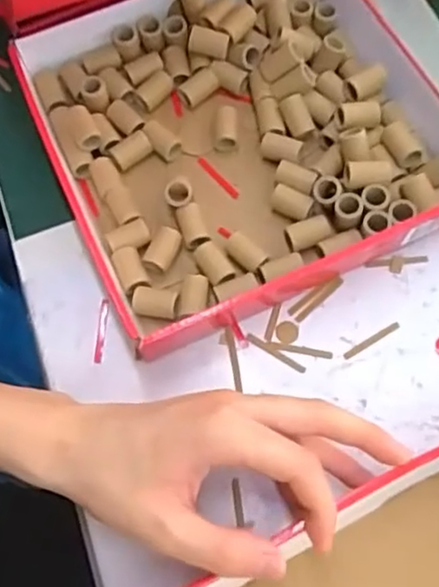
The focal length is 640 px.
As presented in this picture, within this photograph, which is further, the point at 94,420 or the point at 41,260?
the point at 41,260

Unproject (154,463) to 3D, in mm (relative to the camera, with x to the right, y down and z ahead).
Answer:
(-29, 77, 291)

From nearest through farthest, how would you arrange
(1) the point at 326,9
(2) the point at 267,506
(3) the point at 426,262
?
(2) the point at 267,506 < (3) the point at 426,262 < (1) the point at 326,9

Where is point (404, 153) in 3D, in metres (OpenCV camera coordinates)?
(0.115, -0.087, 0.392)

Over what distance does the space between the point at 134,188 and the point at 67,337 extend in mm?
107

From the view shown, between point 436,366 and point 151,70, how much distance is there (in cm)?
27.3

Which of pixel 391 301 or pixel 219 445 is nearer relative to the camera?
pixel 219 445

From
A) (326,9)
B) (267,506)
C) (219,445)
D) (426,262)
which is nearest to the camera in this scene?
(219,445)

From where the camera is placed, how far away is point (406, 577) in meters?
0.32

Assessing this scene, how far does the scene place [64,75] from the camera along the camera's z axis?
1.471ft

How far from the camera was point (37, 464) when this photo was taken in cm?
31.2

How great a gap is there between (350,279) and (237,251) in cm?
7.3

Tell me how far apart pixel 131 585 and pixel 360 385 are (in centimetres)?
16.6

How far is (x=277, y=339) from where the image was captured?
38.2cm

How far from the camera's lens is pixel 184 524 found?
287 mm

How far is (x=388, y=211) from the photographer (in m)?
0.38

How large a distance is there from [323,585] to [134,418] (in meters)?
0.13

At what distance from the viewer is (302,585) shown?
0.33 metres

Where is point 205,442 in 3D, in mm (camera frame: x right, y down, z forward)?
(-6, 68, 290)

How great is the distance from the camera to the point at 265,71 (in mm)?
429

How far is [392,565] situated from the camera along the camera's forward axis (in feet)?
1.07

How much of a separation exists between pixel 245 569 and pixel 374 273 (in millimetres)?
194

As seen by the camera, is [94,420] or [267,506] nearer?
[94,420]
